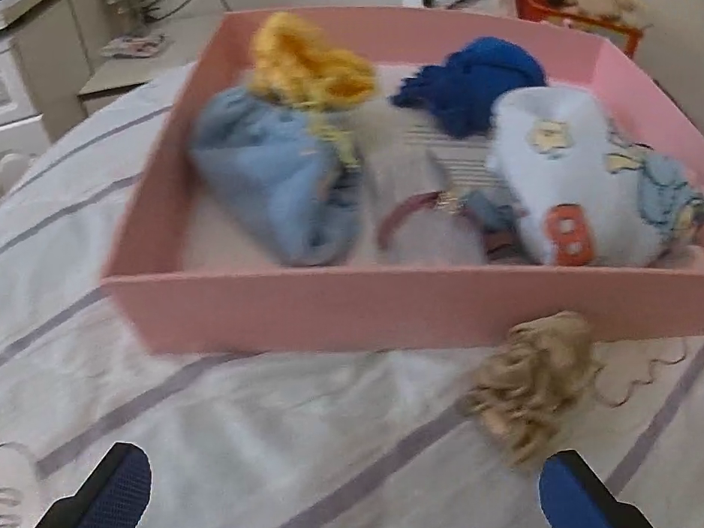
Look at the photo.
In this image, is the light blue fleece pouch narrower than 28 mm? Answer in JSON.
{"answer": false}

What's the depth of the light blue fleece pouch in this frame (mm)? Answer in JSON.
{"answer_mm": 208}

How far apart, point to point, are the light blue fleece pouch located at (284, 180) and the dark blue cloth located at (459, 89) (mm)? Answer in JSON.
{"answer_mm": 130}

